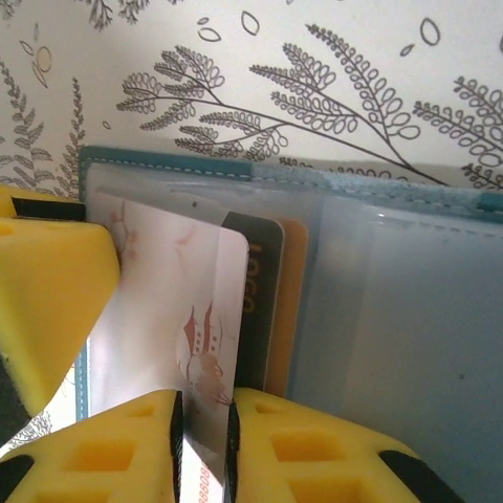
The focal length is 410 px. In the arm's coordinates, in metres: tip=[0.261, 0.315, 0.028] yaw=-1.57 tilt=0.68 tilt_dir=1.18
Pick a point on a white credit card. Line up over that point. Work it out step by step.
White credit card: pixel (175, 293)
Spot straight below the gripper: (204, 407)
Offset right in the image ≈ -0.007 m
Offset up in the image ≈ 0.026 m
Image right, in the arm's axes = (cos(yaw), sin(yaw)) = (cos(-1.57), sin(-1.57)) = (0.001, -1.000)
Image up, in the arm's axes = (-sin(yaw), cos(yaw)) = (1.000, 0.001)
Move = offset right * image right + offset up * image up = -0.007 * (0.001, -1.000) + 0.026 * (1.000, 0.001) = (0.026, 0.007) m
Goal = tip + move = (0.261, 0.315) + (0.026, 0.007) = (0.287, 0.322) m
Distance to move = sqrt(0.026^2 + 0.007^2) = 0.027 m
Lined up before moving (within 0.02 m)? 0.027 >= 0.02, so no
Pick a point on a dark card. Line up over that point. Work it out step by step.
Dark card: pixel (257, 293)
Spot straight below the gripper: (204, 407)
Offset right in the image ≈ 0.009 m
Offset up in the image ≈ 0.026 m
Image right, in the arm's axes = (cos(yaw), sin(yaw)) = (cos(-1.57), sin(-1.57)) = (0.001, -1.000)
Image up, in the arm's axes = (-sin(yaw), cos(yaw)) = (1.000, 0.001)
Move = offset right * image right + offset up * image up = 0.009 * (0.001, -1.000) + 0.026 * (1.000, 0.001) = (0.026, -0.009) m
Goal = tip + move = (0.261, 0.315) + (0.026, -0.009) = (0.287, 0.306) m
Distance to move = sqrt(0.026^2 + (-0.009)^2) = 0.028 m
Lined up before moving (within 0.02 m)? 0.028 >= 0.02, so no
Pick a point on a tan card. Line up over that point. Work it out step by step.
Tan card: pixel (292, 304)
Spot straight below the gripper: (204, 407)
Offset right in the image ≈ 0.016 m
Offset up in the image ≈ 0.025 m
Image right, in the arm's axes = (cos(yaw), sin(yaw)) = (cos(-1.57), sin(-1.57)) = (0.001, -1.000)
Image up, in the arm's axes = (-sin(yaw), cos(yaw)) = (1.000, 0.001)
Move = offset right * image right + offset up * image up = 0.016 * (0.001, -1.000) + 0.025 * (1.000, 0.001) = (0.025, -0.016) m
Goal = tip + move = (0.261, 0.315) + (0.025, -0.016) = (0.286, 0.299) m
Distance to move = sqrt(0.025^2 + (-0.016)^2) = 0.030 m
Lined up before moving (within 0.02 m)? 0.030 >= 0.02, so no
